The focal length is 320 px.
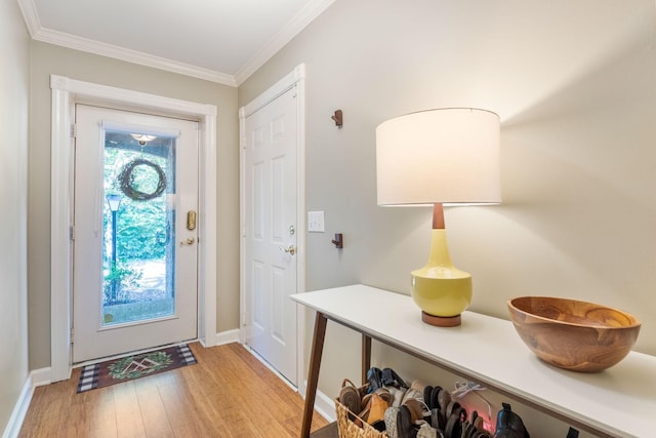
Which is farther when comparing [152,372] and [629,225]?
[152,372]

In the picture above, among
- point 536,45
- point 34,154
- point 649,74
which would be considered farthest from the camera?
point 34,154

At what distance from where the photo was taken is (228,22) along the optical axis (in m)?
2.00

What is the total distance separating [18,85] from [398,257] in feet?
7.49

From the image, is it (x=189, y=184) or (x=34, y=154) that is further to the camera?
(x=189, y=184)

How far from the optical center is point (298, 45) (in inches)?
80.9

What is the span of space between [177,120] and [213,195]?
2.33 feet

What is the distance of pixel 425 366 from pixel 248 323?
72.5 inches

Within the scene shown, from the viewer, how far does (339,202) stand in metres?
1.71

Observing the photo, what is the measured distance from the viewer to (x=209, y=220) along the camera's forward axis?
107 inches

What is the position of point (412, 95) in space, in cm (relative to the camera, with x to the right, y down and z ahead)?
(35, -51, 132)

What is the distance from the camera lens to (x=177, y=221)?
8.91 feet

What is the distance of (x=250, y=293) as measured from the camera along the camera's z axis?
267cm

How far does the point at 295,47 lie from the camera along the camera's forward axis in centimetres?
209

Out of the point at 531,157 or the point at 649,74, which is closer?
the point at 649,74

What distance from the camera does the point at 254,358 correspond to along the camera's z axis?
250 cm

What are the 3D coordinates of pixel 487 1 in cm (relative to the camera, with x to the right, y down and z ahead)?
(54, -73, 107)

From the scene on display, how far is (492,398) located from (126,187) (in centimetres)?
272

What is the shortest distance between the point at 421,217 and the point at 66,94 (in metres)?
2.50

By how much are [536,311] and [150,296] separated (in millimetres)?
2745

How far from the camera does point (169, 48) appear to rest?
2324 millimetres

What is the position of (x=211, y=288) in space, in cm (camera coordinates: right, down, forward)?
(-100, 60, 273)

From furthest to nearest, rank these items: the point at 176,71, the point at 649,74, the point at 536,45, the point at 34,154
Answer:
the point at 176,71 > the point at 34,154 > the point at 536,45 > the point at 649,74
